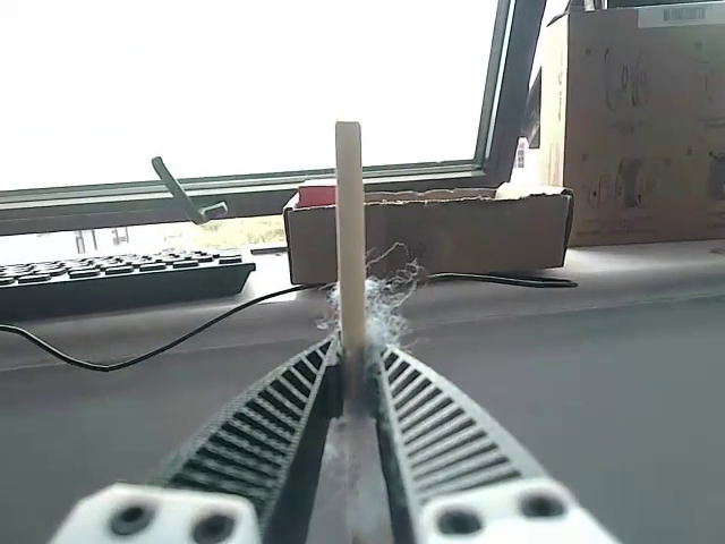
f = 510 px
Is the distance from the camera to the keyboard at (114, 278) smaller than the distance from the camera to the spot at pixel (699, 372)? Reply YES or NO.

YES

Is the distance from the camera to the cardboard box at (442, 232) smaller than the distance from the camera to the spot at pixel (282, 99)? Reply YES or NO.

YES

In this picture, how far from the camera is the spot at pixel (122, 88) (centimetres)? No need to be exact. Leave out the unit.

65

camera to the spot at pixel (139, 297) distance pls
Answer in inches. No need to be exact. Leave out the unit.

12

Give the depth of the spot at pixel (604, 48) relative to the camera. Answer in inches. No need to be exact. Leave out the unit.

15

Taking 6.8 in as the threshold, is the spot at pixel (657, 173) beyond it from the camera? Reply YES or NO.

YES

